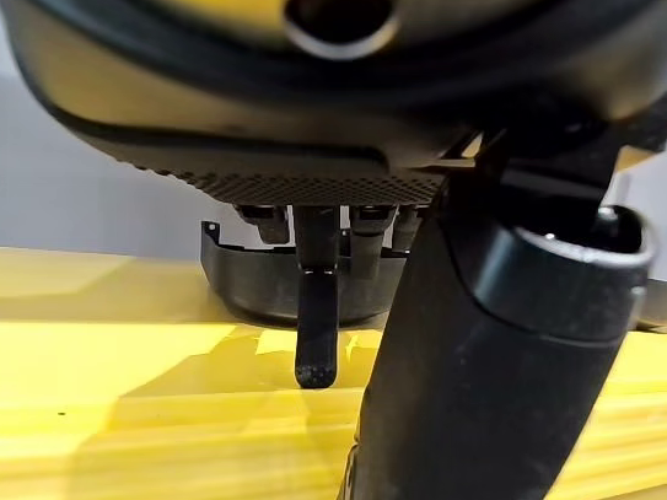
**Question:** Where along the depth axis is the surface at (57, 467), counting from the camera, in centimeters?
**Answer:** About 10.5 cm.

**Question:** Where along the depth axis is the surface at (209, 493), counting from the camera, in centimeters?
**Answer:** About 11.4 cm.

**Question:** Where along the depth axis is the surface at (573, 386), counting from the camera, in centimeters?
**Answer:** About 6.2 cm.

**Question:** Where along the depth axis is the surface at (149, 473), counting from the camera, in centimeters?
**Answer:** About 11.0 cm.

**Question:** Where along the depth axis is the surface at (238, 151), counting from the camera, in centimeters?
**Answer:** About 6.6 cm.

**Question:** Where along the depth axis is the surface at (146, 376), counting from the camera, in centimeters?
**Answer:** About 13.6 cm.

